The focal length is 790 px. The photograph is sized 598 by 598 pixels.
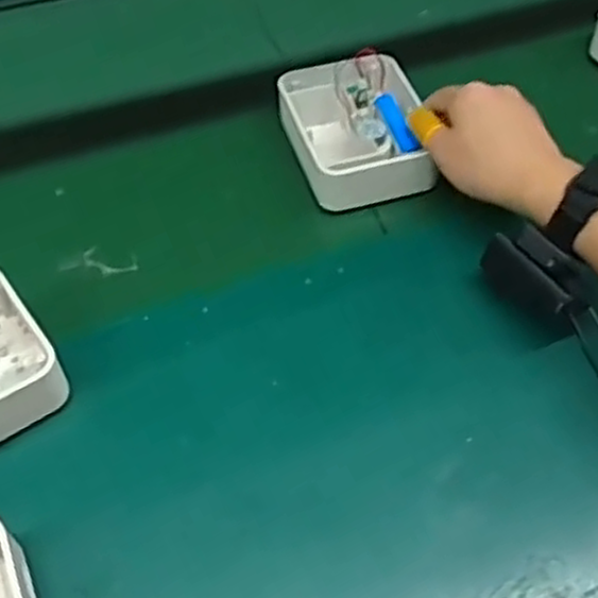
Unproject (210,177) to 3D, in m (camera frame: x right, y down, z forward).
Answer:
(-0.068, -0.094, 0.627)

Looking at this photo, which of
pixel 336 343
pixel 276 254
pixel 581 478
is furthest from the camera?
pixel 276 254

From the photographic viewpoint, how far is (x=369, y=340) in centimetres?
51.4

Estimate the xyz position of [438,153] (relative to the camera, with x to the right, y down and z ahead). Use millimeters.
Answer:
(98, -102, 556)

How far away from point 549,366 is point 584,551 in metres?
0.11

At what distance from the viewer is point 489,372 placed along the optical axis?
49.2 centimetres

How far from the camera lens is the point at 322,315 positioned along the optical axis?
0.53 meters

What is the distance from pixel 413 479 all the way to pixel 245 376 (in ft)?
0.40

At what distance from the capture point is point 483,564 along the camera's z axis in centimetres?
43.7

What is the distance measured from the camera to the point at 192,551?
0.44m

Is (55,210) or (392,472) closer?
(392,472)

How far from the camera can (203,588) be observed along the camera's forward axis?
429 millimetres

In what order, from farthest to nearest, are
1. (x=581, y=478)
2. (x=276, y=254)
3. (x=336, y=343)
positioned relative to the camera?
(x=276, y=254) > (x=336, y=343) > (x=581, y=478)

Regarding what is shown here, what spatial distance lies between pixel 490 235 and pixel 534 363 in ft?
0.30

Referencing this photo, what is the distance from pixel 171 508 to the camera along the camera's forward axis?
455 mm

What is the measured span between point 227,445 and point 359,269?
0.16 metres

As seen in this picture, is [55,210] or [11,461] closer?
[11,461]

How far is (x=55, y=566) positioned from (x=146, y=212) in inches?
10.68

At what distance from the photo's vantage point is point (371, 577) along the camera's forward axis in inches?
17.07

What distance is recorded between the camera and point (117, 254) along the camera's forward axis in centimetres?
58.0

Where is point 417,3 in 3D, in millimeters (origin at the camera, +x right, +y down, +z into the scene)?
(112, -278, 752)

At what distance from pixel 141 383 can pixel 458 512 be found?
0.685 feet

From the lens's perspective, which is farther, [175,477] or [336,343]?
[336,343]
